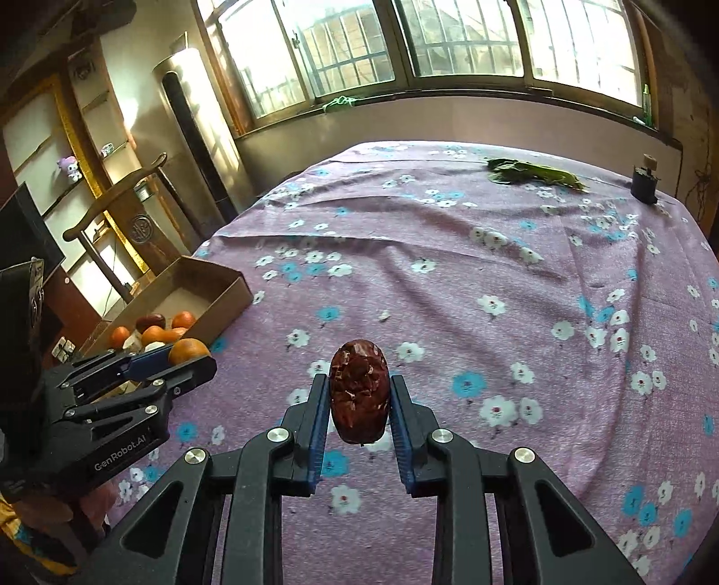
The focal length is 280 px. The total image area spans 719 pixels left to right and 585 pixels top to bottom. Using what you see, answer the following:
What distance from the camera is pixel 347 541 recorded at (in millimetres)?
124

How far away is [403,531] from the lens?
0.402 feet

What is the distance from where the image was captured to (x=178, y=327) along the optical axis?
256mm

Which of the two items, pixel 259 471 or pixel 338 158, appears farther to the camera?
pixel 338 158

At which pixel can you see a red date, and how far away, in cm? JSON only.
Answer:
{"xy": [359, 396], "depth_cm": 10.2}

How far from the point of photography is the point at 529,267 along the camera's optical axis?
0.768ft

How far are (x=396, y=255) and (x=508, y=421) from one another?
7.88 inches

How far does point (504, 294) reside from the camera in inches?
8.79

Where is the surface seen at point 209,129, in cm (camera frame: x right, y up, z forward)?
(-99.1, 122.6, 137.7)

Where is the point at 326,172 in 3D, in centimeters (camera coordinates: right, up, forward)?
(-6.7, 31.7, 57.5)

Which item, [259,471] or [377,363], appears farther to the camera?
[377,363]

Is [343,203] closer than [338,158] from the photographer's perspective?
Yes

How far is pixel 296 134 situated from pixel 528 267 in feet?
5.656

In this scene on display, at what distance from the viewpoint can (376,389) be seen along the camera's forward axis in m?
0.104

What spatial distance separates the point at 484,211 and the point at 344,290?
21.2 centimetres

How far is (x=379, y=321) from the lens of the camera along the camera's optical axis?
24.1cm

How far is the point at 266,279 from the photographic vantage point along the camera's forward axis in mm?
336

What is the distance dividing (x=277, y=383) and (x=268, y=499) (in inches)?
6.91
